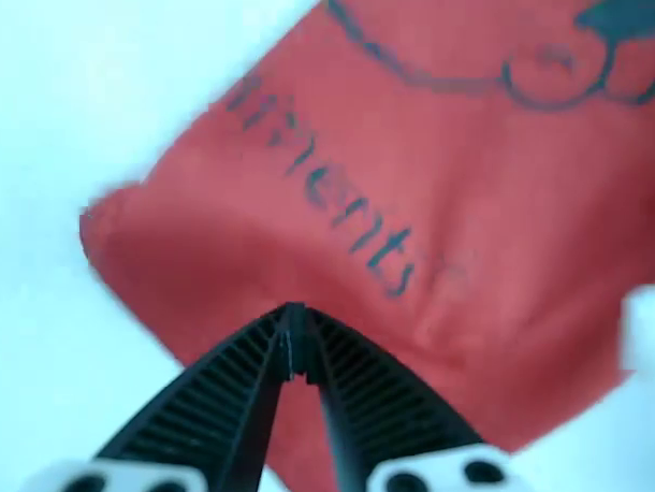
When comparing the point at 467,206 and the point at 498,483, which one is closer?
the point at 498,483

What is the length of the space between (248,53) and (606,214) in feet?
0.401

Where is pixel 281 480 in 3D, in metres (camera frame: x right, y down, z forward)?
(-0.018, 0.093, 0.192)

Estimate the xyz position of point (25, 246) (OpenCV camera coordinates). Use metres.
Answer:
(-0.103, 0.000, 0.166)

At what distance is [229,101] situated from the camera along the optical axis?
150 mm

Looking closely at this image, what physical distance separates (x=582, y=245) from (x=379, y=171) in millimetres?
71

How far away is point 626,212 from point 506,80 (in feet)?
0.189

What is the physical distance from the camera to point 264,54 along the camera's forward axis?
0.145 meters

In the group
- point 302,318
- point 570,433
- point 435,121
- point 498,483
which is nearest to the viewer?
point 498,483

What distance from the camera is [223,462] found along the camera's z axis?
8.1cm

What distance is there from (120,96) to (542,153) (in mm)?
132

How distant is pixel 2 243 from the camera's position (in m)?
0.166

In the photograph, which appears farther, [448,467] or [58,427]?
[58,427]

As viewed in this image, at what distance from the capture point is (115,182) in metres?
0.158

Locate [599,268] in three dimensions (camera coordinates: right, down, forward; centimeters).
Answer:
(9.0, 0.7, 16.1)

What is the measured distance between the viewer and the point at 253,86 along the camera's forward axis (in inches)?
5.85

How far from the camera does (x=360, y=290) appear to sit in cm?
16.6

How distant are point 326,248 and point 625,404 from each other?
0.398 feet

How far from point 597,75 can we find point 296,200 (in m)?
0.098

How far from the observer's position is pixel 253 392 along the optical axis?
97 millimetres

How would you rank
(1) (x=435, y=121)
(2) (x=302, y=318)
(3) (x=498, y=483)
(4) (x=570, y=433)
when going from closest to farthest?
(3) (x=498, y=483) < (2) (x=302, y=318) < (1) (x=435, y=121) < (4) (x=570, y=433)

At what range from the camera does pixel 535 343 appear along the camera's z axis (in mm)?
168

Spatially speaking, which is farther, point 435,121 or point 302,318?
point 435,121
